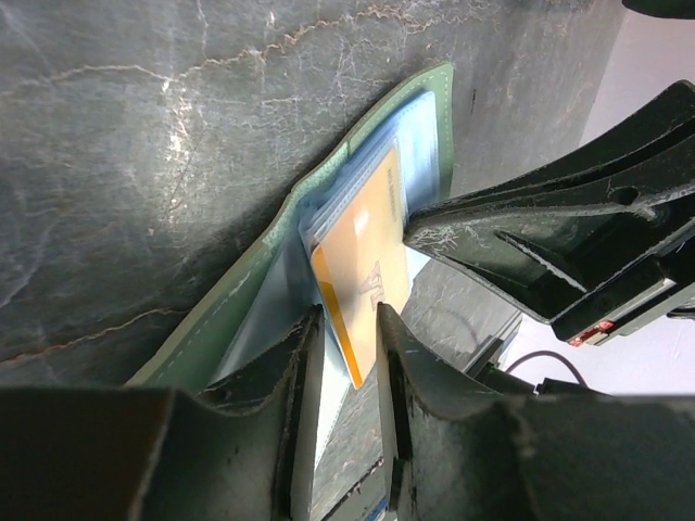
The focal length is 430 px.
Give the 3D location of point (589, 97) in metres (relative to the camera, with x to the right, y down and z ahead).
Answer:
(0.313, -0.220, 0.562)

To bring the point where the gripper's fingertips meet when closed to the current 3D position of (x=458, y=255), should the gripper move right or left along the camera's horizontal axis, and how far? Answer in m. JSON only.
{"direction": "right", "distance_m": 0.046}

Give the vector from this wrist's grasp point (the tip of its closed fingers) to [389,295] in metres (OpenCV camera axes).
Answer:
(0.017, -0.005, 0.031)

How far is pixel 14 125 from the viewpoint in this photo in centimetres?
6.4

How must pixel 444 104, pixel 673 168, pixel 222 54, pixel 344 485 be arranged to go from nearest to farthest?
1. pixel 222 54
2. pixel 673 168
3. pixel 444 104
4. pixel 344 485

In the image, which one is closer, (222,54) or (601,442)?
(601,442)

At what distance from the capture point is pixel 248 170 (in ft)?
0.35

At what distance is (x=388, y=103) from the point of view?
14.6cm

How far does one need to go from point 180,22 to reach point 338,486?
239 millimetres

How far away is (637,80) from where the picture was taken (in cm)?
61.6

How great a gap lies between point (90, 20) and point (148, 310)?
57 mm

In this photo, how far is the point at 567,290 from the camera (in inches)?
7.25

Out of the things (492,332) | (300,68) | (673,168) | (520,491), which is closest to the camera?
(520,491)

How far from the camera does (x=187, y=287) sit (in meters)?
0.10

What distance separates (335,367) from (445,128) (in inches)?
4.55

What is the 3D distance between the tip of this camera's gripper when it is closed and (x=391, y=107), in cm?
7.6

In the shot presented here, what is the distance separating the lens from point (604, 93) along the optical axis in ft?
2.10

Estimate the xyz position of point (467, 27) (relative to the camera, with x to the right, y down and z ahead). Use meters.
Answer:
(0.049, -0.102, 0.183)

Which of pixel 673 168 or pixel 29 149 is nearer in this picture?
pixel 29 149

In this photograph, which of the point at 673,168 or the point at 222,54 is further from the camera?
the point at 673,168

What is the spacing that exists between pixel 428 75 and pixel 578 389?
414 millimetres

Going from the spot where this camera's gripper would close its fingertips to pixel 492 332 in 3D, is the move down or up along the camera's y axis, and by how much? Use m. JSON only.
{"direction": "down", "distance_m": 0.070}

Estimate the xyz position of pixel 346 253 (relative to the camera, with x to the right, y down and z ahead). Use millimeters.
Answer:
(-2, -3, 138)

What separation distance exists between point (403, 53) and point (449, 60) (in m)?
0.04

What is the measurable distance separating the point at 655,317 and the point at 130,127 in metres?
0.20

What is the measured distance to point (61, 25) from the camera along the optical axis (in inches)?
2.54

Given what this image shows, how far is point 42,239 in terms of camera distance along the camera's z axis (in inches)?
2.84
